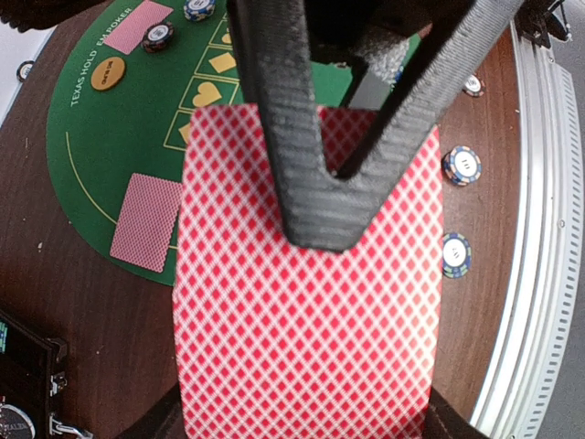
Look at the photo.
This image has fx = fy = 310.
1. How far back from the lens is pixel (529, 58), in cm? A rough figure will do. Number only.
33
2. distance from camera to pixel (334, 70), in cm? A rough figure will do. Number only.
30
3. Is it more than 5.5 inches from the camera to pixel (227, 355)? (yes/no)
No.
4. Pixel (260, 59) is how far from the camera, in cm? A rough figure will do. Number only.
4
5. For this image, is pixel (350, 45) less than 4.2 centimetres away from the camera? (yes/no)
No.
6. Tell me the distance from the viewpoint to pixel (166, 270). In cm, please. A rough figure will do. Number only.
27
